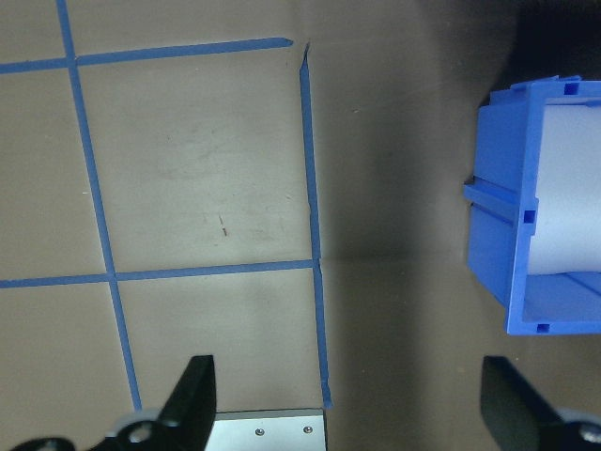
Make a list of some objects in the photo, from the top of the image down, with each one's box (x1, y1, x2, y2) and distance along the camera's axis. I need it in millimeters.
blue plastic bin: [464, 77, 601, 334]; 399 mm
silver metal plate: [206, 410, 326, 451]; 541 mm

